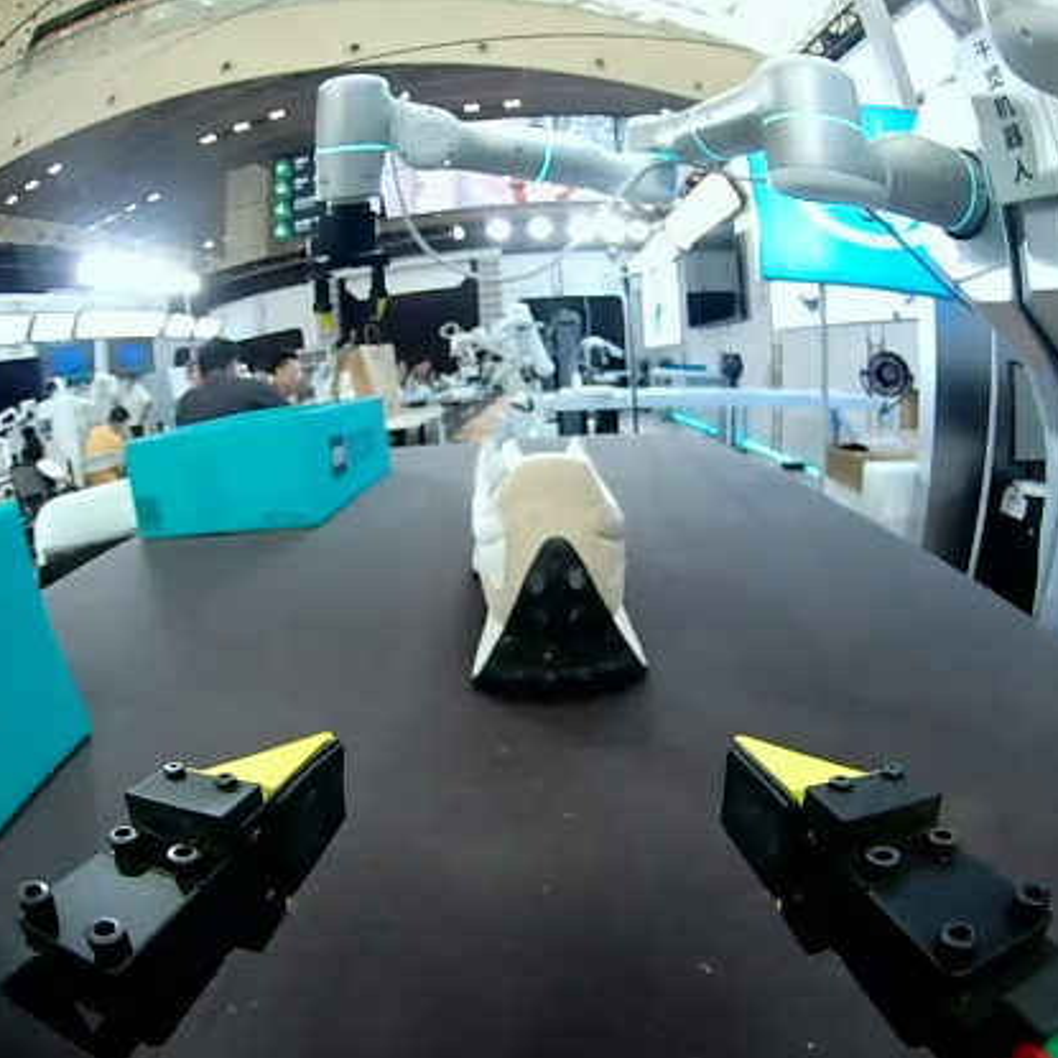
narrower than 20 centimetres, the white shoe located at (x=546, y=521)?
yes
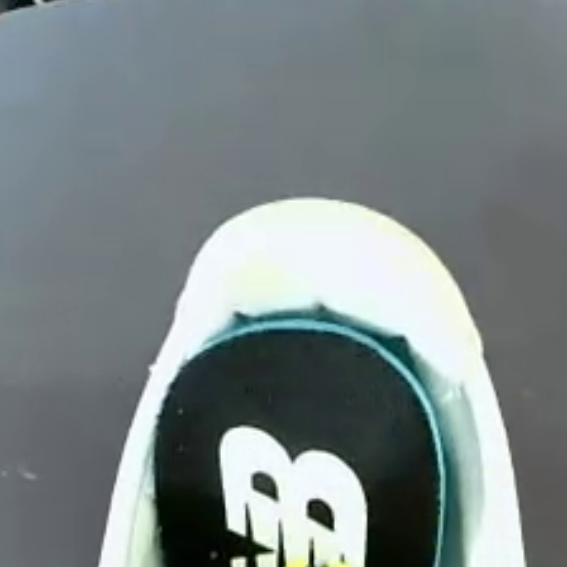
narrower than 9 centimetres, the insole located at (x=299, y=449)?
yes
